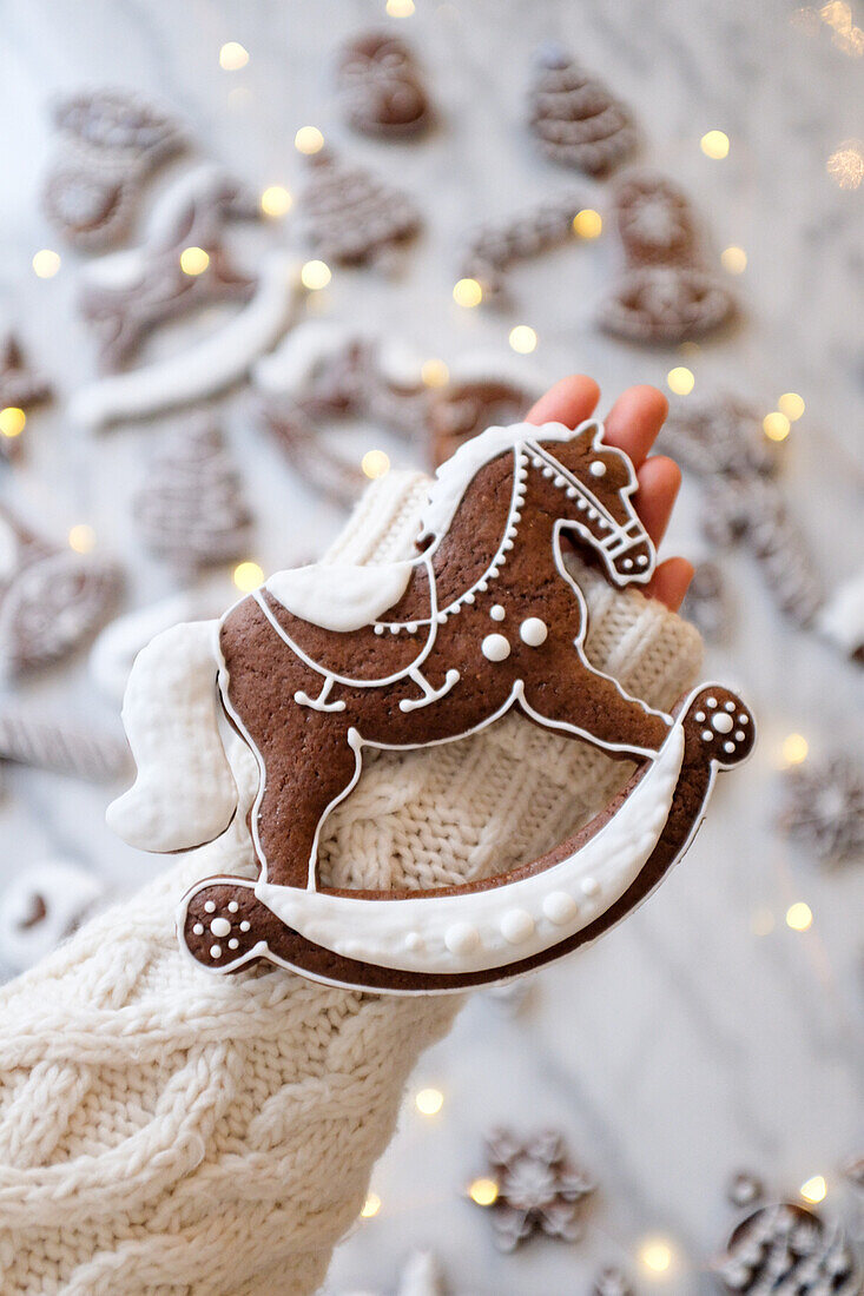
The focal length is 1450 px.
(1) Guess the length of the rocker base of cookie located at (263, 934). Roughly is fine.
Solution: Approx. 0.14 meters
